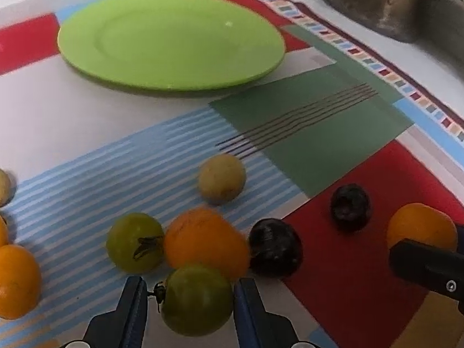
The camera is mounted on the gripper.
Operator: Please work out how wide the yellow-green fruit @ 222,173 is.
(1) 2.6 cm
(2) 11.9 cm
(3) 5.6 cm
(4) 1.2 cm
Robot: (1)
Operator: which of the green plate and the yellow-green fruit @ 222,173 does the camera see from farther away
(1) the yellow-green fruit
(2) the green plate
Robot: (2)
